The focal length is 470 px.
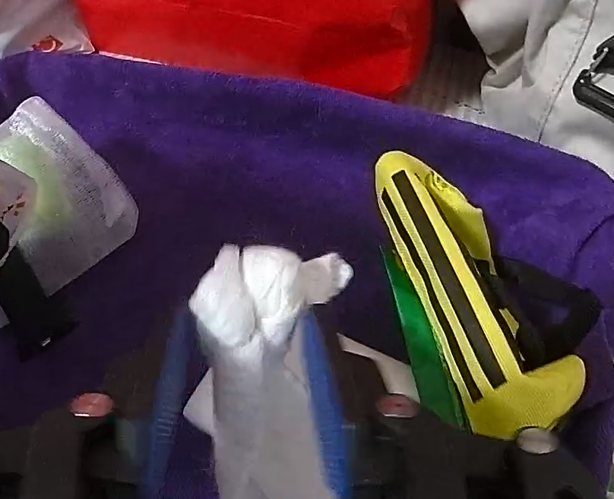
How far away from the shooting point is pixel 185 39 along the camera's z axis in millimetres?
245

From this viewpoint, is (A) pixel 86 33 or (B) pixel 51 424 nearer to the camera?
(B) pixel 51 424

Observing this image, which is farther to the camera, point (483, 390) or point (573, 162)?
point (573, 162)

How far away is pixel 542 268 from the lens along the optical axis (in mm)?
182

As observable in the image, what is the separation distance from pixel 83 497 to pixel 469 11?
0.239 metres

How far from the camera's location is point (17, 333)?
0.175 m

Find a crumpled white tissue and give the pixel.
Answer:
(251, 297)

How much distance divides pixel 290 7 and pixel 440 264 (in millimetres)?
148

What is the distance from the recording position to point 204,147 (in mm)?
229

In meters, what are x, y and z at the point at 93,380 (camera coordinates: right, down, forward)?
(-0.084, 0.055, 0.170)

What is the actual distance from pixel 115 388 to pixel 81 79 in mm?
206

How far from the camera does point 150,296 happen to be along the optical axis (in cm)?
19.1

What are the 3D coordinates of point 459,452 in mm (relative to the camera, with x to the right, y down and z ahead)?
(28, 36, 74)

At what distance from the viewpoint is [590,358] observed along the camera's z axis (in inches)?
5.68

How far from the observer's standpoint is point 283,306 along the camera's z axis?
12.1 cm

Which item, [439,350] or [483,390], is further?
[439,350]

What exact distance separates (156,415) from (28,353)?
0.135m

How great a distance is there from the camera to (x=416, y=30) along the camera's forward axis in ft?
0.678
